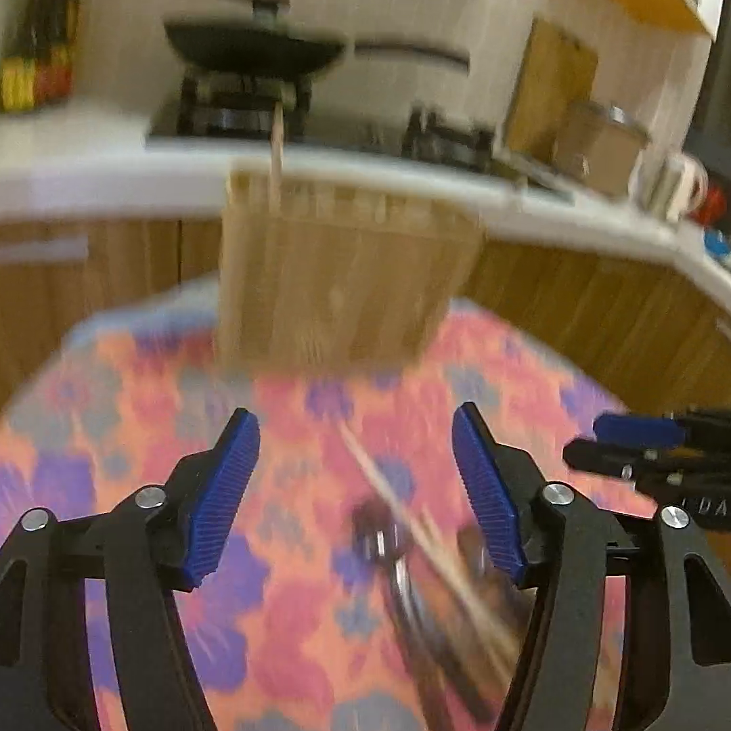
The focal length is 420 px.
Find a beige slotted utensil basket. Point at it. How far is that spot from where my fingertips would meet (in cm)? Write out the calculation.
Where the fingertips would meet: pixel (357, 420), depth ~ 13.1 cm
Beige slotted utensil basket: pixel (334, 277), depth ~ 27.9 cm
Forward = object depth - fingertip depth = 27.9 - 13.1 = 14.8 cm
Right of the fingertips ~ -1.6 cm
Down from the fingertips ~ -5.9 cm
Distance = sqrt(forward**2 + right**2 + down**2) = sqrt(14.8**2 + (-1.6)**2 + (-5.9)**2) = 16.0 cm
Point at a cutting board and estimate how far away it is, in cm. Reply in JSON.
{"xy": [560, 66], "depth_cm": 101.4}
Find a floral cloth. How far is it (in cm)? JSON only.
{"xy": [289, 631], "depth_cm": 16.9}
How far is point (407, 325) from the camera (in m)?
0.332
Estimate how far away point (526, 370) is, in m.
0.412
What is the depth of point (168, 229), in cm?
40.3
